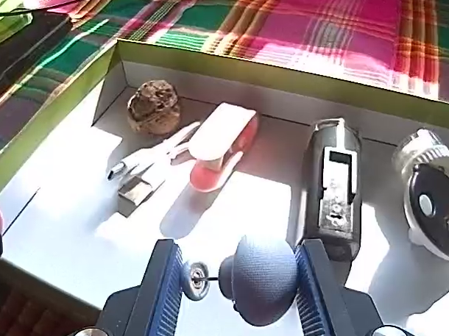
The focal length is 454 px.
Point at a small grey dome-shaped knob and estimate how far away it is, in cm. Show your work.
Pixel: (263, 282)
Edges: (235, 310), (290, 244)
Span in the image = √((290 - 235)² + (310 - 244)²) = 86 px
Actual span ≈ 2.1 cm
Distance from the camera = focal length · actual span / span in the image = 454 · 2.1 / 86 = 11.1 cm
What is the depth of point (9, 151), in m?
0.194
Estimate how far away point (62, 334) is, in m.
0.166
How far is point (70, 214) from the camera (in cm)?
20.9
